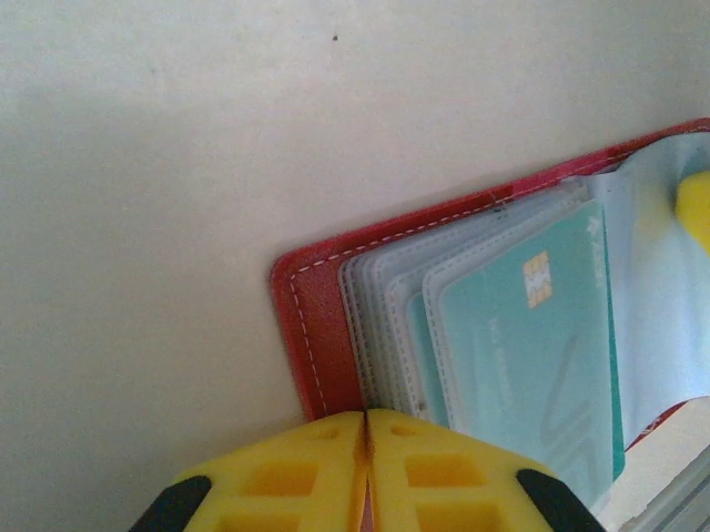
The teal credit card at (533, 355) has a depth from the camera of 4.0 inches.
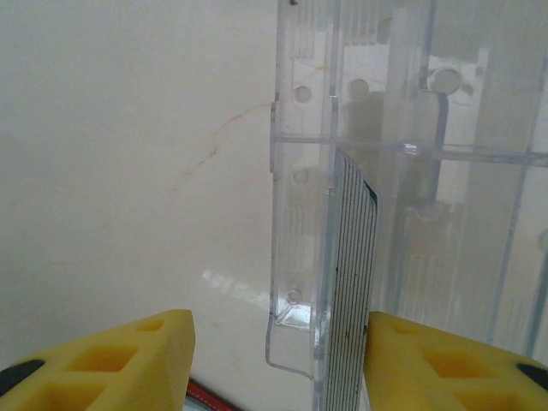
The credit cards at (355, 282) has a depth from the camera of 3.4 inches.
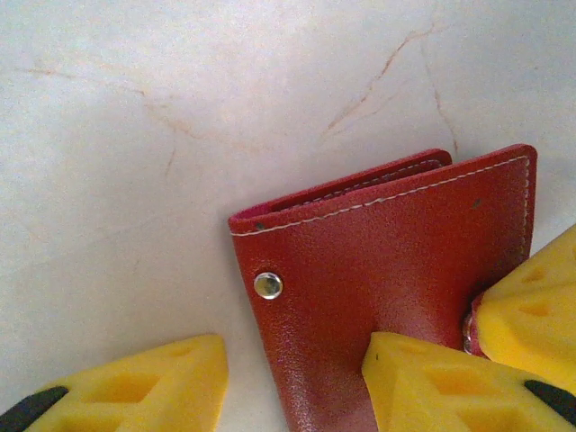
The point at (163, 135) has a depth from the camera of 3.0 inches.
